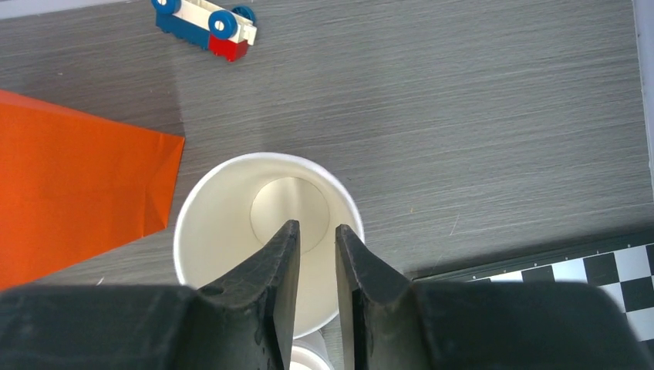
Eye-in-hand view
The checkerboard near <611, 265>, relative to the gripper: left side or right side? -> Right.
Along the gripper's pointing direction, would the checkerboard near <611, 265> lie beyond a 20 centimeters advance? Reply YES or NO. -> NO.
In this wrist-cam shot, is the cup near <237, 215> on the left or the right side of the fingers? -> Left.
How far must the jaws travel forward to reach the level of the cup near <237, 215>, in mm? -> 53 millimeters.
